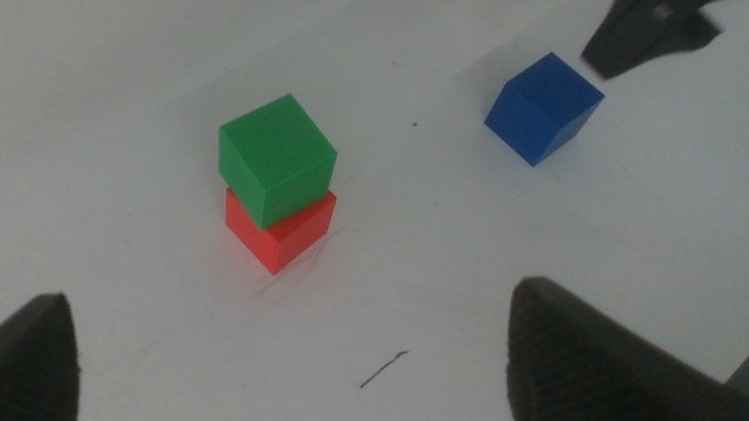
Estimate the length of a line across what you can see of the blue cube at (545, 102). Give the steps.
Real size ≈ 6.7 cm
Opposite edges: (509, 143), (574, 72)
Apparent size = √((574 − 509)² + (143 − 72)²) = 96 px
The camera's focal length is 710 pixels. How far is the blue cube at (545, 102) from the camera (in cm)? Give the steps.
Depth = focal length × real size / apparent size = 710 × 6.7 / 96 = 49.6 cm
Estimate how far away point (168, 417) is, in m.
0.420
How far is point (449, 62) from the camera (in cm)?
58.6
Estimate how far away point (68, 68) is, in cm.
57.4
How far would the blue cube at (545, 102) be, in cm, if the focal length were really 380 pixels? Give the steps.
Depth = focal length × real size / apparent size = 380 × 6.7 / 96 = 26.5 cm
